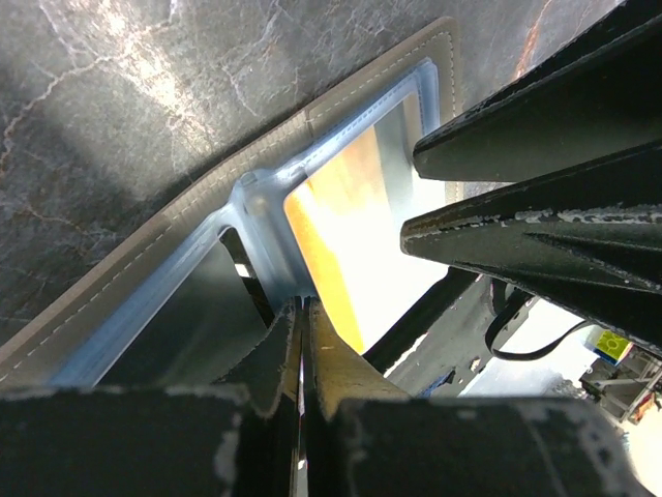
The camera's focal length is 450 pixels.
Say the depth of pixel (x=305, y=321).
0.122 m
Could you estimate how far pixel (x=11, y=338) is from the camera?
0.094 m
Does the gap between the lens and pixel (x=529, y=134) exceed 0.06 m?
yes
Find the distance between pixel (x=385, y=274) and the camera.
0.172 m
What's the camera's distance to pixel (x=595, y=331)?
0.582 m
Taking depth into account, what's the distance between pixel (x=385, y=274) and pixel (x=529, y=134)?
0.073 m
